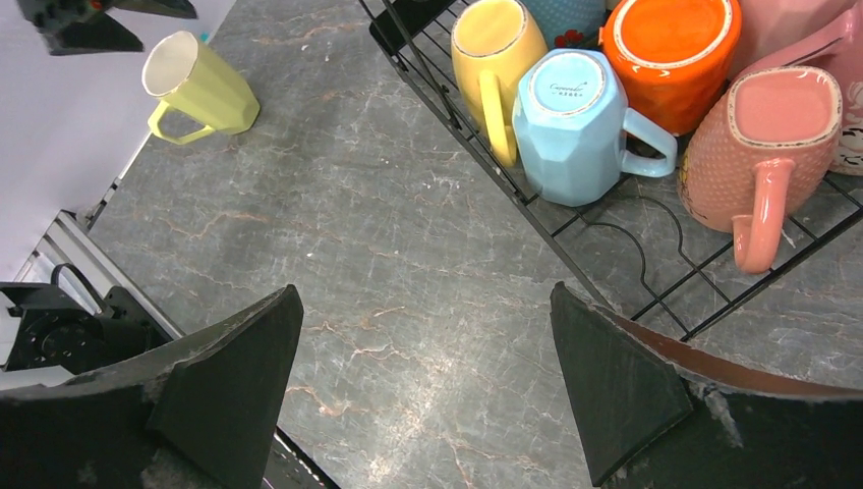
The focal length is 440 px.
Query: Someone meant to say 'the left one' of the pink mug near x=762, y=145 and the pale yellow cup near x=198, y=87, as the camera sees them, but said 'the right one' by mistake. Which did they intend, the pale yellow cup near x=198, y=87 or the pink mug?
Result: the pale yellow cup
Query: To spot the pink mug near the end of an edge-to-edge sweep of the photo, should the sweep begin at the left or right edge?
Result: left
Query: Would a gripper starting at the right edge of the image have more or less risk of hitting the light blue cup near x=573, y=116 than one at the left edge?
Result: more
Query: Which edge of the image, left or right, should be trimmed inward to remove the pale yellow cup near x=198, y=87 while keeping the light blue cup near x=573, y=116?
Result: left
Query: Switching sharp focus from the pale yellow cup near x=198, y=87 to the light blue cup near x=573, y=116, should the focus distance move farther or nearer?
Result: nearer
